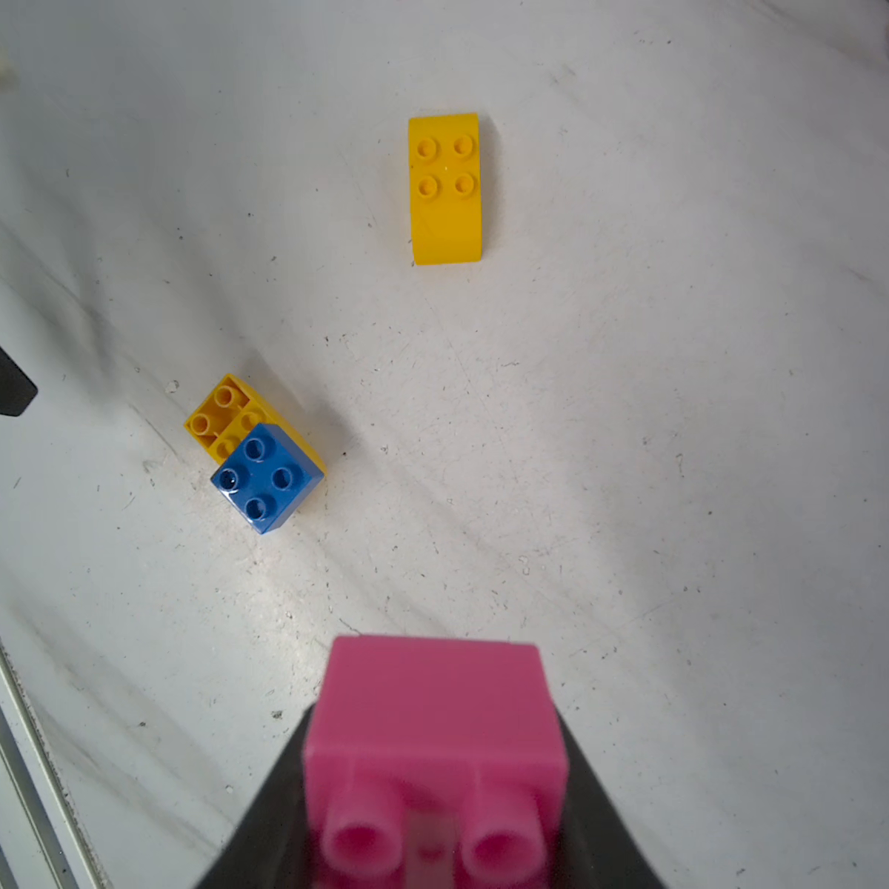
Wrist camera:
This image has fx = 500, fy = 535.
<question>Between the small blue square brick at (266, 476) and the pink brick at (434, 745), what's closest to the camera?</question>
<answer>the pink brick</answer>
<question>Does the yellow brick at (444, 140) surpass 5 cm in width? (Y/N)</question>
<answer>N</answer>
<question>Estimate the camera's range to the yellow brick at (444, 140).</question>
<answer>22.4 cm</answer>
